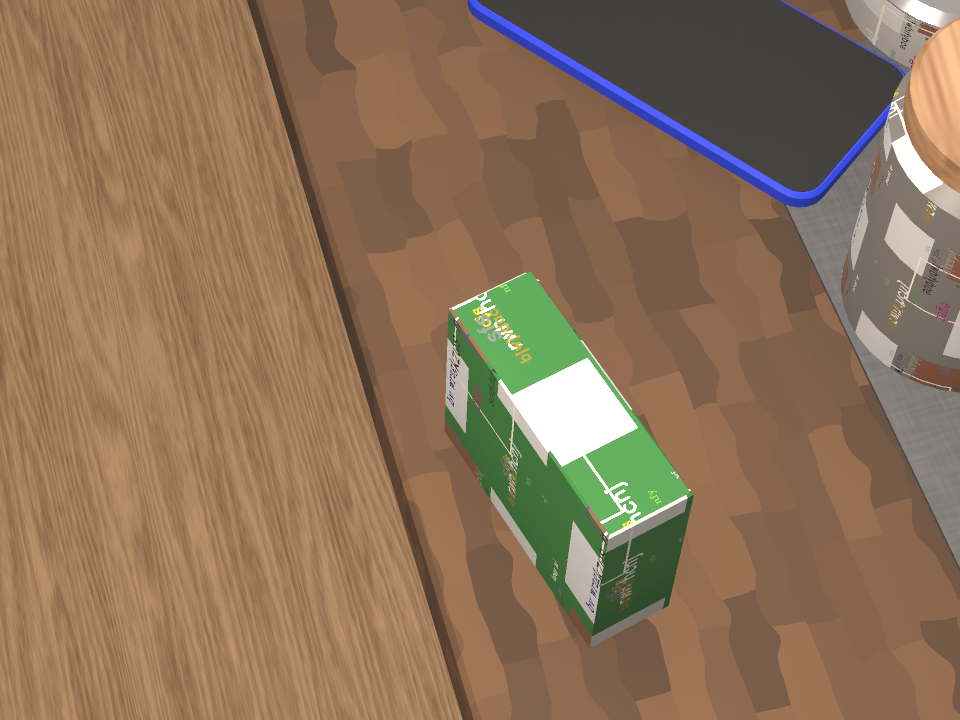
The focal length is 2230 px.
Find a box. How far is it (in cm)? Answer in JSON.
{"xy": [563, 458], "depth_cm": 65.6}
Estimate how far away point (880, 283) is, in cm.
73.3
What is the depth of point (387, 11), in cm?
84.5
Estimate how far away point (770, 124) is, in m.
0.809
